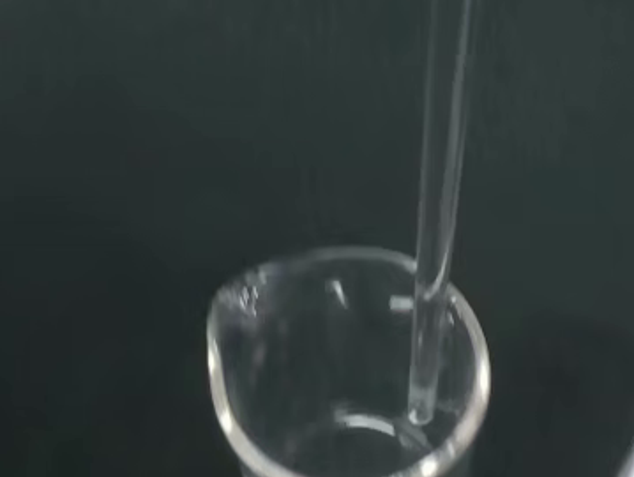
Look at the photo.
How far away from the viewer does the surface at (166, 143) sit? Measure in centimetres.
~43.0 centimetres

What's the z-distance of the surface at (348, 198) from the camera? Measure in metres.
~0.411 metres

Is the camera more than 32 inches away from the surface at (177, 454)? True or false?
false

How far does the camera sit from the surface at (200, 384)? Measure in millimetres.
~370 millimetres

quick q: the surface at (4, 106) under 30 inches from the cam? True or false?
true

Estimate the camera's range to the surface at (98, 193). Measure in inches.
~16.5 inches

